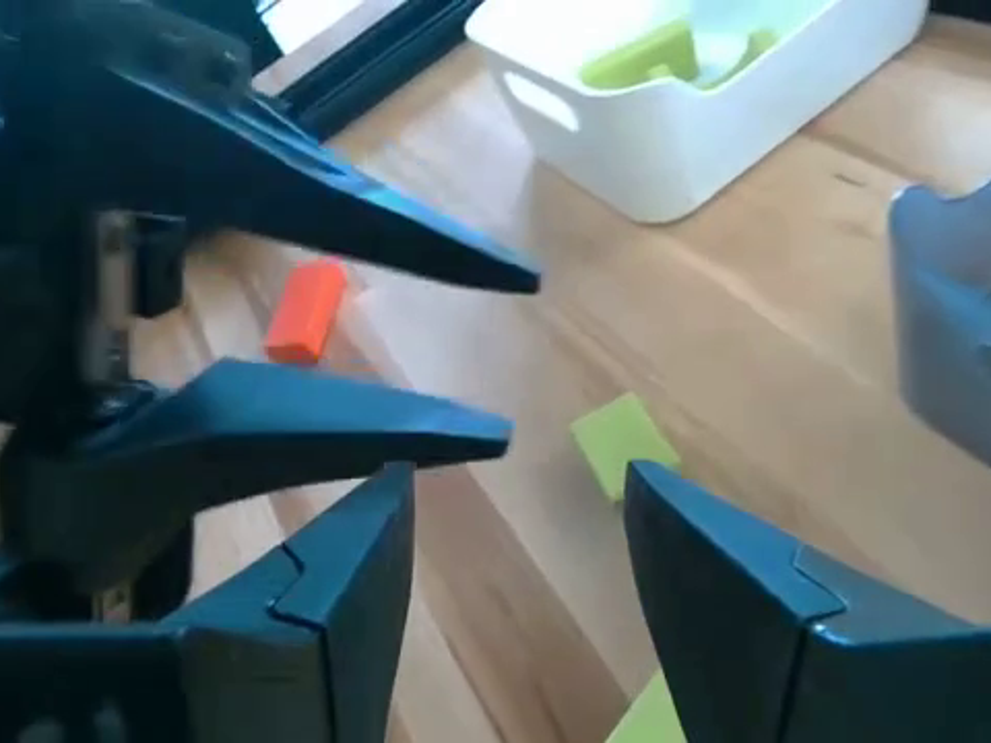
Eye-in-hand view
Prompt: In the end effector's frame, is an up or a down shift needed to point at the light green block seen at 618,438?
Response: down

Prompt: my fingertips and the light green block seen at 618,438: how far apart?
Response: 16.7 centimetres

